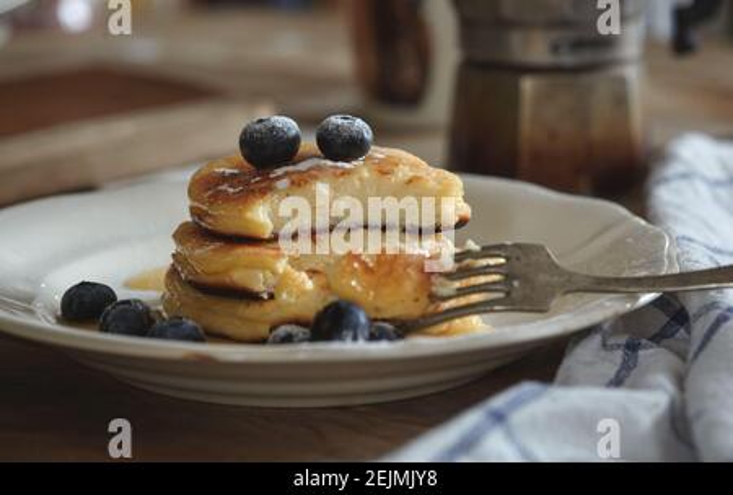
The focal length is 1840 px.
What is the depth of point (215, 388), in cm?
45.1
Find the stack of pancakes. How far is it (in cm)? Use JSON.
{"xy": [303, 282], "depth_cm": 48.2}
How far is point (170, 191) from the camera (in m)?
0.61
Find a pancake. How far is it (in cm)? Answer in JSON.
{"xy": [271, 310], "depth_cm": 47.9}
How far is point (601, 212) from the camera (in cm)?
55.8
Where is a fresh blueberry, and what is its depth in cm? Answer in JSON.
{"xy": [269, 140], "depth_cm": 50.0}
